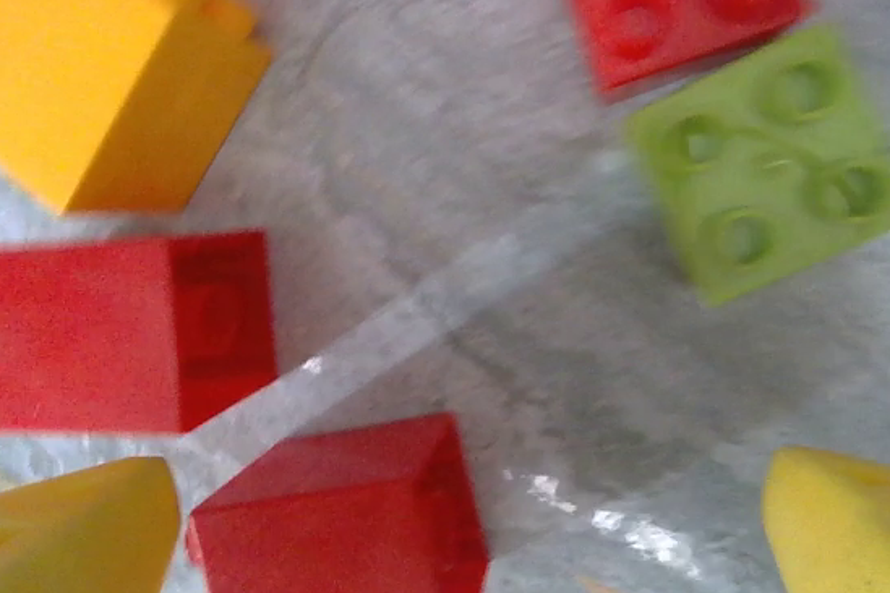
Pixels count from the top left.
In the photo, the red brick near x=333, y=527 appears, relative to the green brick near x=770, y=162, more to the left.
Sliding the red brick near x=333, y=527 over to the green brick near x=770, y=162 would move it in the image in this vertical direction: up.
